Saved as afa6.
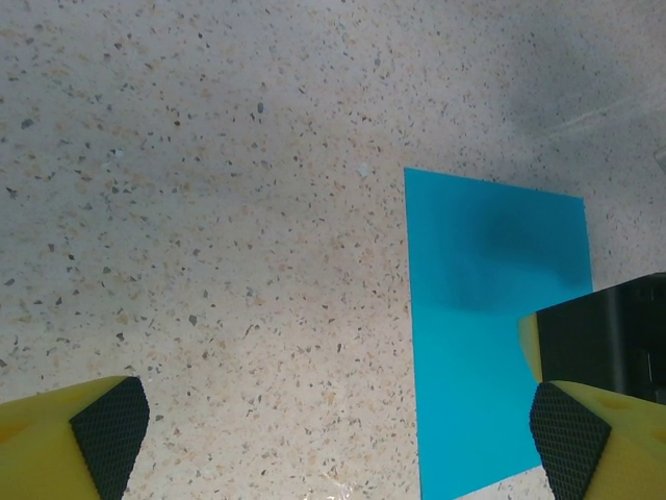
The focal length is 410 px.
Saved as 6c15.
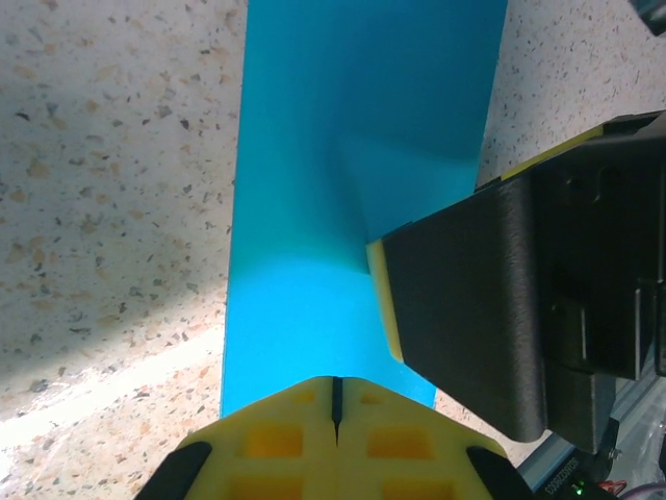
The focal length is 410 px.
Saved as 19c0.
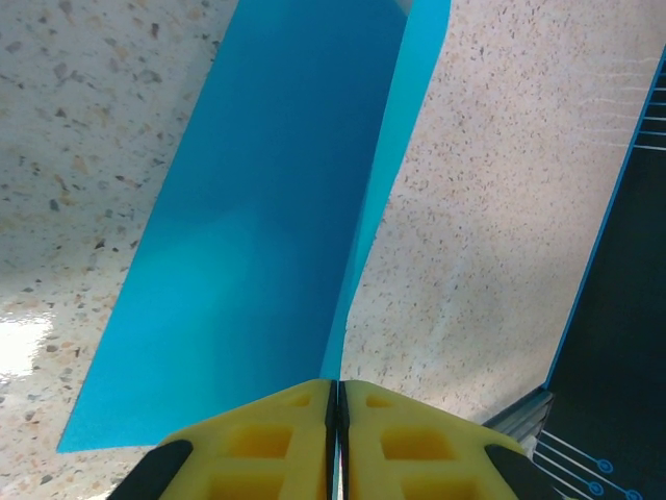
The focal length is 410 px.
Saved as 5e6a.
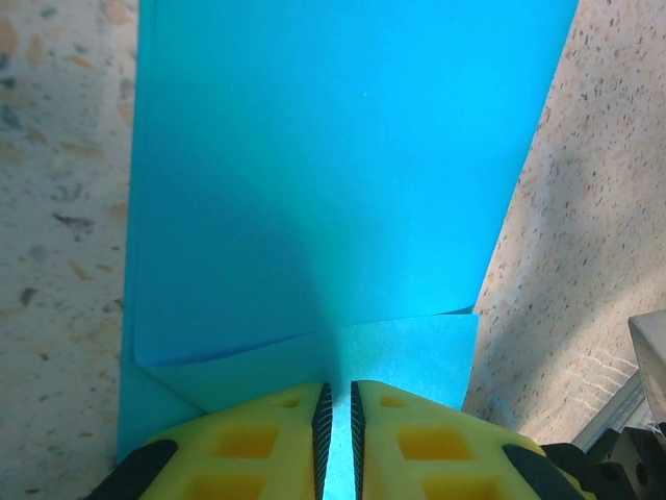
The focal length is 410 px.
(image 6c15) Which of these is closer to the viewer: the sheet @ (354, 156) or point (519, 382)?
Point (519, 382).
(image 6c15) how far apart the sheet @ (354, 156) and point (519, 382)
Roughly 8.6 cm.
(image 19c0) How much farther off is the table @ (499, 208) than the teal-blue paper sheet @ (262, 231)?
Roughly 13.9 cm.
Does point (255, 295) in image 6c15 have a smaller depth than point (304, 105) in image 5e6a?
No.
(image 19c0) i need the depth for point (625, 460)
Roughly 54.1 cm.
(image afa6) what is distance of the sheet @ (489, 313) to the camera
Roughly 26.0 cm.
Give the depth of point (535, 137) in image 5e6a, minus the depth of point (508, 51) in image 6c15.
-5.8 cm.
